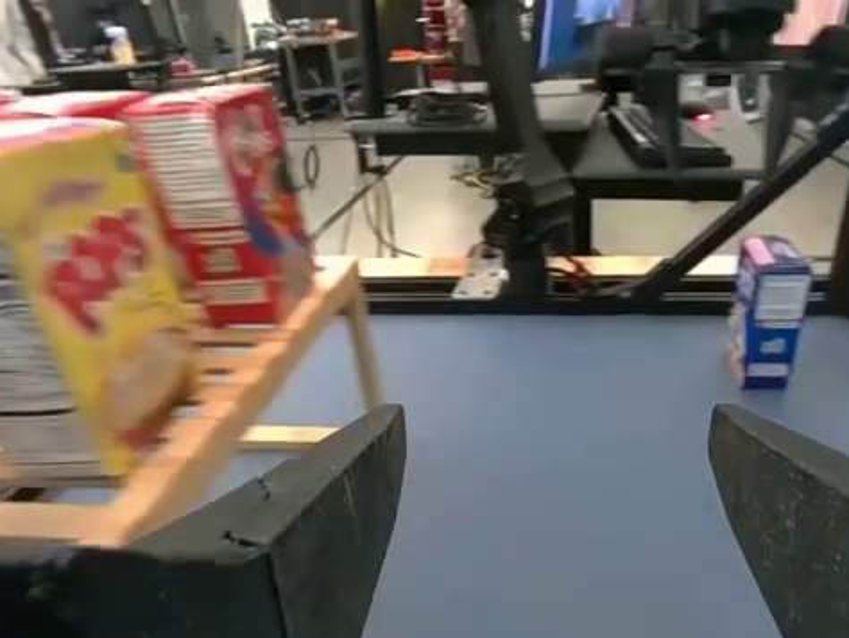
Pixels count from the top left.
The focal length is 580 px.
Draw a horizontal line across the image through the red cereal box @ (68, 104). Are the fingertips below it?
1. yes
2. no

1

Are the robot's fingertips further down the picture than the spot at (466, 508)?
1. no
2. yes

1

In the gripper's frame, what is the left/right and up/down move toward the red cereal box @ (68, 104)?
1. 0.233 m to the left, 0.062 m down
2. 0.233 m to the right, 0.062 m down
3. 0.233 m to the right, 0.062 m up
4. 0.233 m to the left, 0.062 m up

4

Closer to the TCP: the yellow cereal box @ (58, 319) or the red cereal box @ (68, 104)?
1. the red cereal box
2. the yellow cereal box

2

